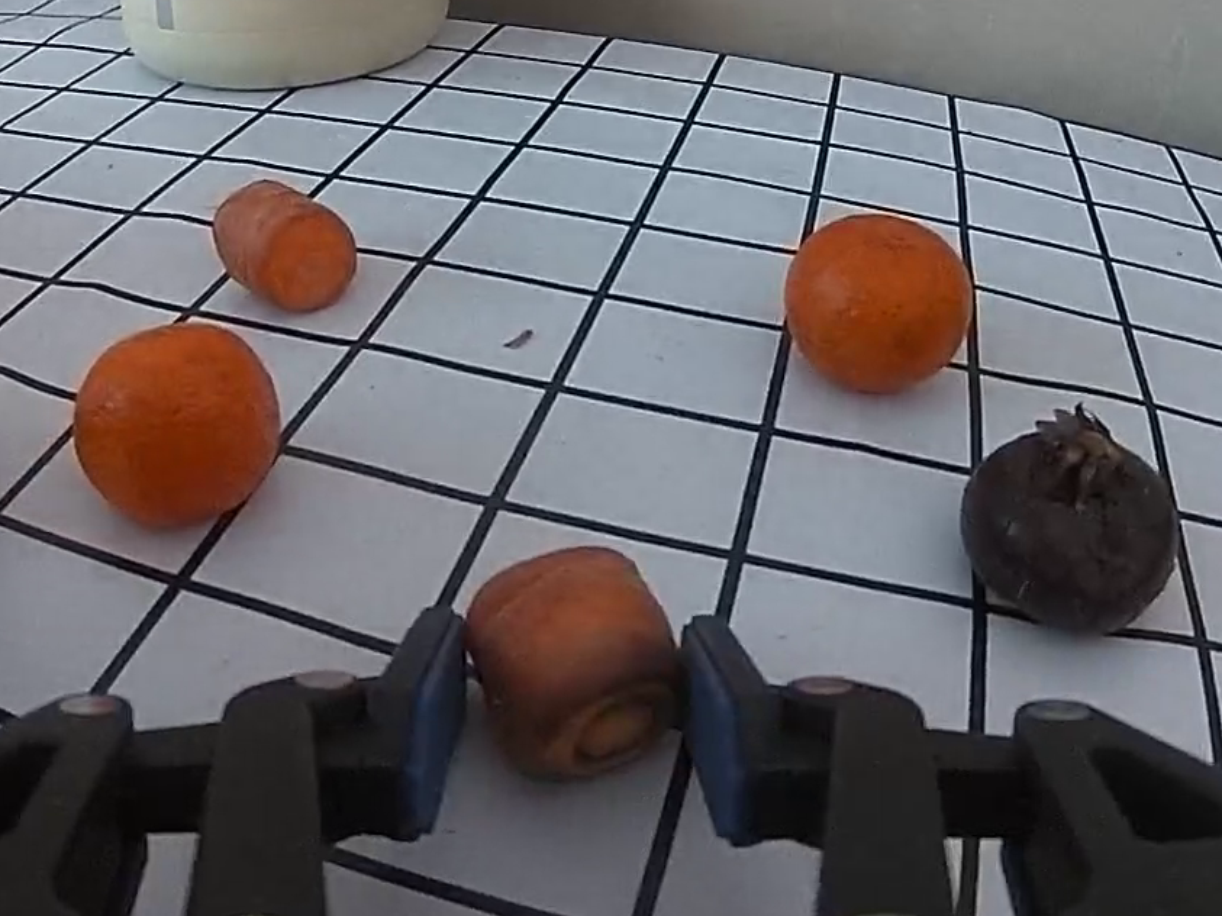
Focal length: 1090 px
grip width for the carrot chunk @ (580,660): 2.6 cm.
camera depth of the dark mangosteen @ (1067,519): 18.1 cm.
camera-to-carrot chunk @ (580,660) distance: 13.4 cm.
